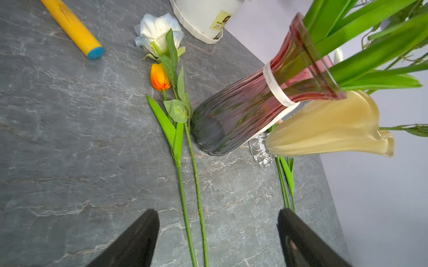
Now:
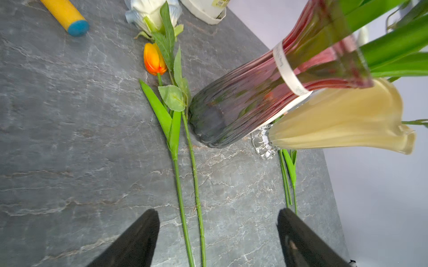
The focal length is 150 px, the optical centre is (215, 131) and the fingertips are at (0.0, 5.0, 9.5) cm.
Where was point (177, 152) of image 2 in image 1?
[181, 160]
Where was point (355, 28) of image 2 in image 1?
[324, 54]
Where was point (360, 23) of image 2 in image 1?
[328, 49]
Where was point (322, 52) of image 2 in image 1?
[301, 71]
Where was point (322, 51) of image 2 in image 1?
[301, 71]
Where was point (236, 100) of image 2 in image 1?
[233, 111]
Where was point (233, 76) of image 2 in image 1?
[230, 90]
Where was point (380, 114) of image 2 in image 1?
[361, 121]
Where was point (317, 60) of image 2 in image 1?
[299, 78]
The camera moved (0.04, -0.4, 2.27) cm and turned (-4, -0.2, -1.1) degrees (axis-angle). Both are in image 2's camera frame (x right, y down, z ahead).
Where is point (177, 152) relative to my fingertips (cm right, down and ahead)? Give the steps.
In image 1: (181, 160)
Lens distortion: small
With the camera's turn undone = (181, 160) rotated by (4, 0.2, 1.1) degrees = (181, 149)
Parallax in x = 181 − 177 = 4 px, too small to triangulate
Depth by eye ≈ 22.0 cm
Right of the camera ≈ -5.6 cm
Down from the camera ≈ 2.9 cm
Offset = (right, down, depth) − fingertips = (-5.6, 2.9, 22.0) − (0.0, 5.0, 9.5) = (-5.6, -2.1, 12.5) cm
Between the fingers? no
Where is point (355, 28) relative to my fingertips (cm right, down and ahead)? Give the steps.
In image 1: (324, 54)
Lens distortion: small
With the camera's turn undone = (324, 54) rotated by (4, 0.2, 1.1) degrees = (331, 42)
Parallax in x = 331 − 355 = -24 px
Pixels from centre = 331 − 215 = 116 px
Depth = (focal length × move right − pixels from centre × move ahead) / parallax = (150 × 0.04 − 116 × 2.27) / (-24) = (6 − 263.32) / (-24) = -257.32 / (-24) = 10.7 cm
Right of the camera ≈ 10.0 cm
Down from the camera ≈ -6.9 cm
Offset = (right, down, depth) − fingertips = (10.0, -6.9, 10.7) − (0.0, 5.0, 9.5) = (10.0, -11.9, 1.2) cm
Between the fingers? no
